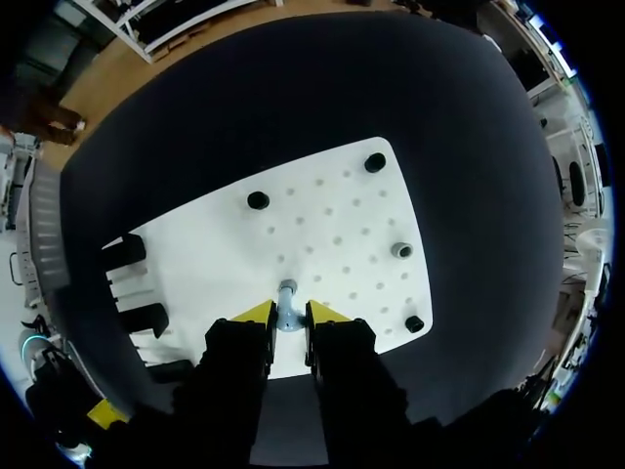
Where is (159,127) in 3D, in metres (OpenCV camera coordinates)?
(-0.134, -0.096, 0.148)

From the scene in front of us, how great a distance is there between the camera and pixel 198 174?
14.5cm

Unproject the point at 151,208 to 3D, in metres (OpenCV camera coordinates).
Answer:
(-0.130, -0.017, 0.149)

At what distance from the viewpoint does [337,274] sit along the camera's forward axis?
0.443 ft

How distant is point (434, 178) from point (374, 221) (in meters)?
0.07

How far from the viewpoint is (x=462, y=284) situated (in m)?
0.13

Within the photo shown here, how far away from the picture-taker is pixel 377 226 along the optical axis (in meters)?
0.13

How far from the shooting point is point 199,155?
0.14m

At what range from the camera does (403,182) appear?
131mm

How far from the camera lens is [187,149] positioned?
145 millimetres

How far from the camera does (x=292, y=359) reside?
13.9 centimetres

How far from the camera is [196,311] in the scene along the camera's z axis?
5.59 inches

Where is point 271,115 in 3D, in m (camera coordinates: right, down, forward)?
(-0.021, -0.086, 0.140)

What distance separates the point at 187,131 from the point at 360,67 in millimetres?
161

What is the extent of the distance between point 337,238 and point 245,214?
6.4 cm

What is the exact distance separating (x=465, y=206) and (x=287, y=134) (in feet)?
0.51

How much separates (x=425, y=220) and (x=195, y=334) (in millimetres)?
206

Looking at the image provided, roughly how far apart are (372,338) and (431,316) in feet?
0.33
